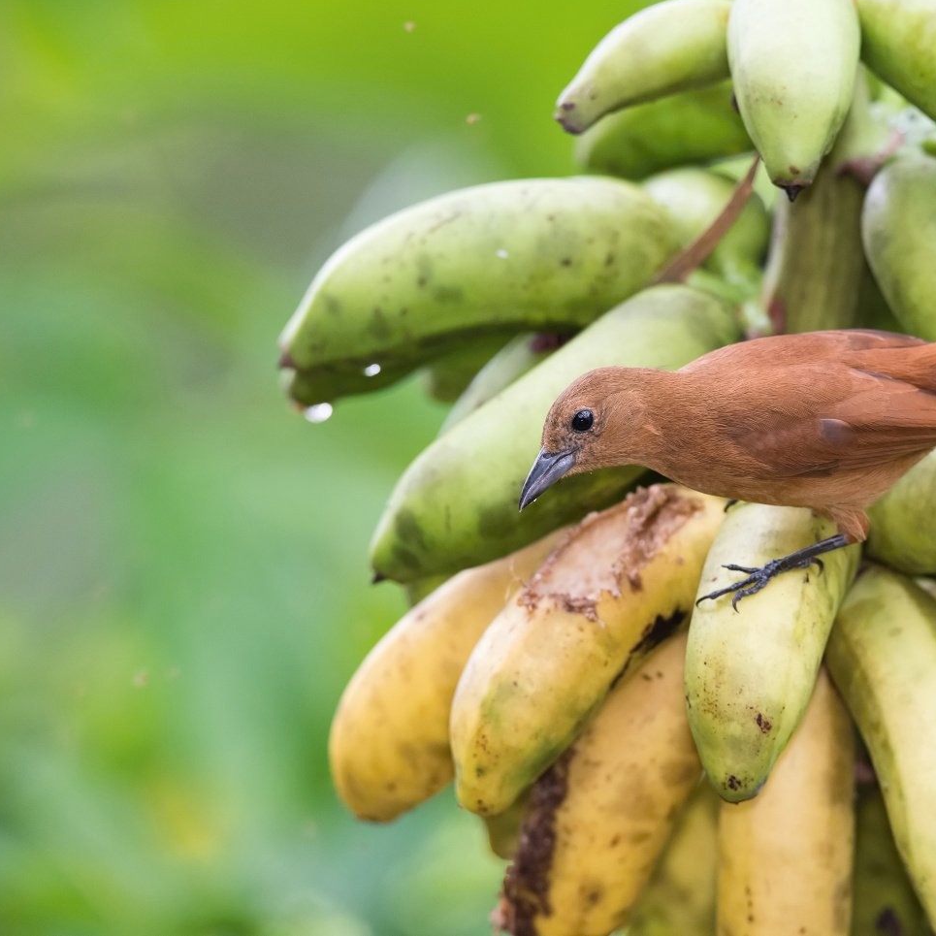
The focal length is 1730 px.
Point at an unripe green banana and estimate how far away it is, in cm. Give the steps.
Location: (476, 271)
Opposite edges: (281, 335), (665, 215)
Apparent span = sqrt((665 - 281)^2 + (335 - 215)^2) = 402 px
True span: about 10.8 cm
Distance from the camera = focal length * true span / apparent span = 1730 * 10.8 / 402 = 46.5 cm
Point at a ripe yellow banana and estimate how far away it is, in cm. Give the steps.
Location: (574, 636)
Opposite edges: (455, 790), (693, 491)
Apparent span = sqrt((693 - 455)^2 + (790 - 491)^2) = 382 px
True span: about 9.6 cm
Distance from the camera = focal length * true span / apparent span = 1730 * 9.6 / 382 = 43.5 cm
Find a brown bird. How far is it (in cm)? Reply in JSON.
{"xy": [817, 407], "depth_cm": 41.8}
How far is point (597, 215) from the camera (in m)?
0.47
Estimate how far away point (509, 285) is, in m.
0.46
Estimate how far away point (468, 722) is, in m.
0.43
